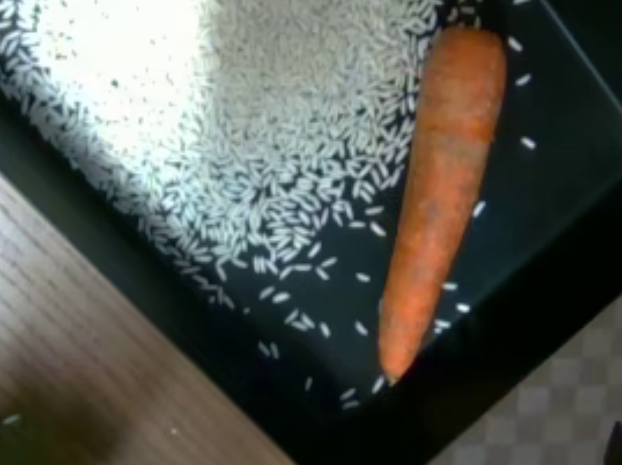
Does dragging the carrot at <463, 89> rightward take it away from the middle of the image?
yes

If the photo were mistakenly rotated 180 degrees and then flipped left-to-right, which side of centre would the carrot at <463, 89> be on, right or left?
right

